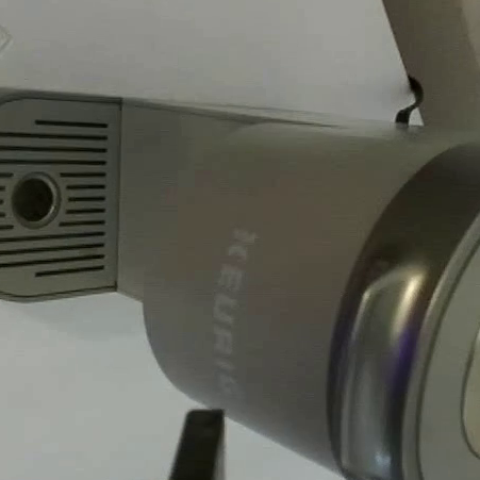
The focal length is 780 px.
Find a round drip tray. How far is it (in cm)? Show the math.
Pixel: (31, 195)
Endpoints: (12, 299), (18, 93)
Size in pixels = sqrt((18 - 12)^2 + (299 - 93)^2) = 206 px
True size: about 10.8 cm
Depth = focal length * true size / size in pixels = 780 * 10.8 / 206 = 40.9 cm
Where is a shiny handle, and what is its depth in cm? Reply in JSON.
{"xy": [387, 370], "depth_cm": 19.3}
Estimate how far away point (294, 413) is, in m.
0.222
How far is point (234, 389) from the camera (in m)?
0.242
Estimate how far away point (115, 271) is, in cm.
46.6
